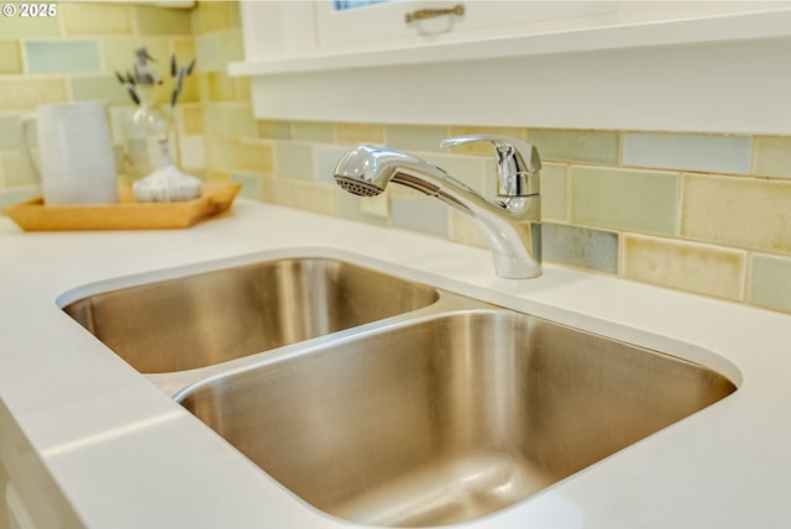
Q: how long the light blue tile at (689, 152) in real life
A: Maybe 0.13 m.
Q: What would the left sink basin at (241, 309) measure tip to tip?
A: It's about 0.45 m long.
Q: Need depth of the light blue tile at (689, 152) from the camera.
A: It's about 1.24 m away.
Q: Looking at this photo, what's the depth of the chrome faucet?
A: Depth: 1.32 m.
